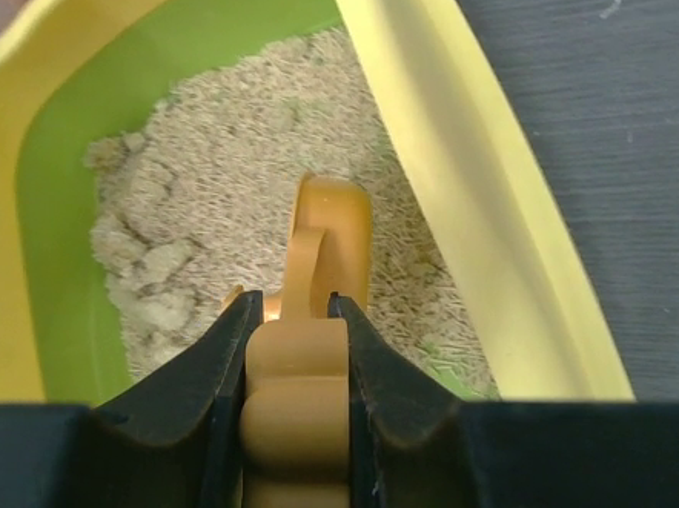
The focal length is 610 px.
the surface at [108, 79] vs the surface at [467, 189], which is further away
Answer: the surface at [108, 79]
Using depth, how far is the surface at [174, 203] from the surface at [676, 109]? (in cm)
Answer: approximately 27.3 centimetres
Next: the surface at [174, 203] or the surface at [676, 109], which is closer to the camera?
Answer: the surface at [676, 109]
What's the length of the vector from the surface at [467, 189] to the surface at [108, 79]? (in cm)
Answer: approximately 25.2 centimetres
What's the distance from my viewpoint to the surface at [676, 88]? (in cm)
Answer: approximately 29.0 centimetres
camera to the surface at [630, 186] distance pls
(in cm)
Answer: approximately 29.3 centimetres
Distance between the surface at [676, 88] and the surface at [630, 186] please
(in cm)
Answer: approximately 5.1 centimetres
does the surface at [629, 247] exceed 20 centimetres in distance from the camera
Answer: yes
